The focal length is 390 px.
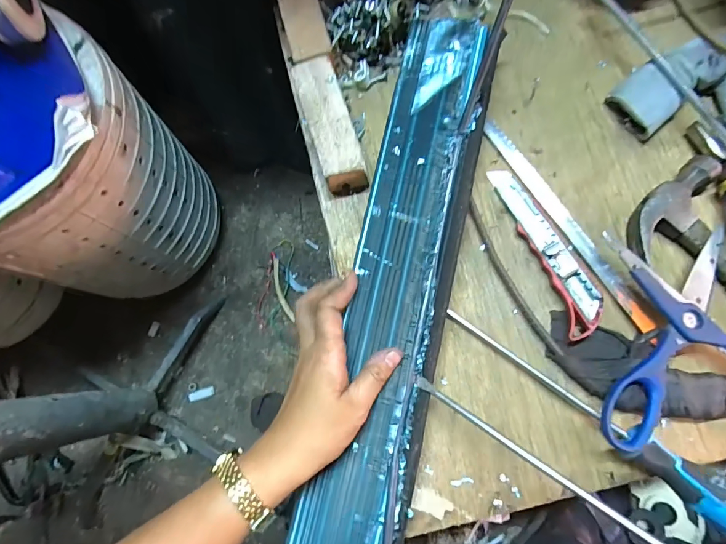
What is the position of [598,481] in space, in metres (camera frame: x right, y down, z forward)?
(0.185, 0.165, 0.311)

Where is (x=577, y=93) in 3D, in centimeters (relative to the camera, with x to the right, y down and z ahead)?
(20.6, -17.2, 38.0)

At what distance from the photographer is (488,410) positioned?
32.8cm

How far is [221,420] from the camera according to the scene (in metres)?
0.673

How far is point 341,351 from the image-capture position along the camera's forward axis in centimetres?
29.7

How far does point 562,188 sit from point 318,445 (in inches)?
12.06

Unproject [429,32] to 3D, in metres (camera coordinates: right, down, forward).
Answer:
(0.061, -0.220, 0.362)

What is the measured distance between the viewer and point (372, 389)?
11.59 inches

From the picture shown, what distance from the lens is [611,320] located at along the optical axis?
1.104ft

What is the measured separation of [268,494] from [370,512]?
0.283 feet

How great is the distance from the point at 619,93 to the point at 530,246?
0.165 meters

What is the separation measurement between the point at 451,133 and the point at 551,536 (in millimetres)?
543

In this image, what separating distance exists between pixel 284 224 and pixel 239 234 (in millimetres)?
86

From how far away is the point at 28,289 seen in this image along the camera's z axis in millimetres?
619

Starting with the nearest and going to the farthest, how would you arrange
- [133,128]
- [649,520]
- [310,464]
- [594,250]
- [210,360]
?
[310,464], [594,250], [133,128], [649,520], [210,360]

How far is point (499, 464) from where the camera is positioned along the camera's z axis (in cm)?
31.9

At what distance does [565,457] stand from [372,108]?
359mm

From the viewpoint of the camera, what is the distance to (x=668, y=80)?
0.351 metres

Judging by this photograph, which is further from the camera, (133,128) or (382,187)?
(133,128)

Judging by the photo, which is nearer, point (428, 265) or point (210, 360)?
point (428, 265)

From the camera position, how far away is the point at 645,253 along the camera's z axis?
323mm

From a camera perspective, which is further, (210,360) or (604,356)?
(210,360)

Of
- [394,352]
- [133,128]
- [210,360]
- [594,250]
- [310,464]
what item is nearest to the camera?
[310,464]
